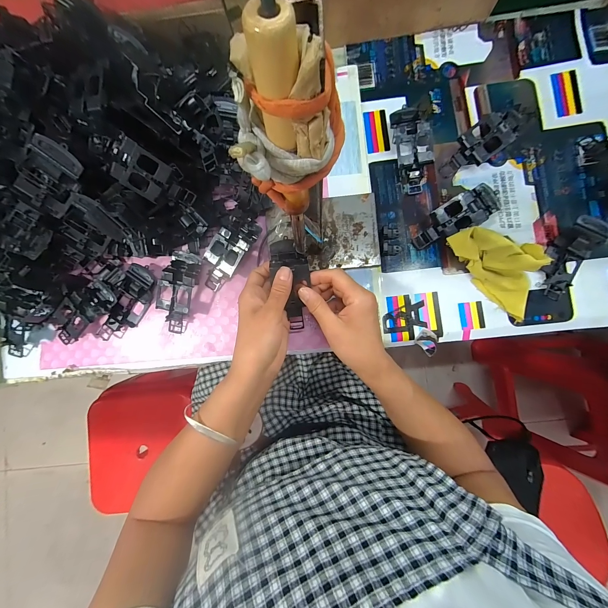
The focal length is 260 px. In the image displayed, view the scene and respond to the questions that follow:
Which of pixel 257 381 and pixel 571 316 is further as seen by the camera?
pixel 571 316

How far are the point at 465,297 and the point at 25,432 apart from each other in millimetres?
1775

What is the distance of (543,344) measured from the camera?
979mm

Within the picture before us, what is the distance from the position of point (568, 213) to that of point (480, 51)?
25.5cm

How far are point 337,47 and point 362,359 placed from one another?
432 millimetres

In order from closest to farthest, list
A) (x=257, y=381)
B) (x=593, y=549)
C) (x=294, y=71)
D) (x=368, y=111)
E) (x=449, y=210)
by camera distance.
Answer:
(x=294, y=71)
(x=257, y=381)
(x=449, y=210)
(x=368, y=111)
(x=593, y=549)

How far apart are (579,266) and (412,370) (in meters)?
0.807

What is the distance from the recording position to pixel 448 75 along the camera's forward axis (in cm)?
36.7

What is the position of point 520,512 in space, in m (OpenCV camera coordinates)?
(0.201, 0.194, 0.244)

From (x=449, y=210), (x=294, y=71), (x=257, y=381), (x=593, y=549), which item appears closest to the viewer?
(x=294, y=71)

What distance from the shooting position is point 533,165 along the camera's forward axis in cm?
35.0

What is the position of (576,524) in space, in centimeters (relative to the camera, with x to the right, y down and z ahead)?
(58.3, 47.3, 56.1)

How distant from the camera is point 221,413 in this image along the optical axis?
271 mm

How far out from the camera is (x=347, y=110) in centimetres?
37.1

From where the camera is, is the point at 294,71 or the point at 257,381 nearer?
the point at 294,71

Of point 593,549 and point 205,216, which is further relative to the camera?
point 593,549

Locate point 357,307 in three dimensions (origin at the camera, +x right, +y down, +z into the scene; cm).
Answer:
(5.6, 0.4, 27.5)

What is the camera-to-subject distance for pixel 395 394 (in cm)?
29.9

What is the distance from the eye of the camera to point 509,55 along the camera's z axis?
1.185 ft

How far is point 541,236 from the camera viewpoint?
0.344 meters

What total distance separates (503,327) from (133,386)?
0.832 m

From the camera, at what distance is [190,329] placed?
0.367m

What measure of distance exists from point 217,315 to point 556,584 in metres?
0.388
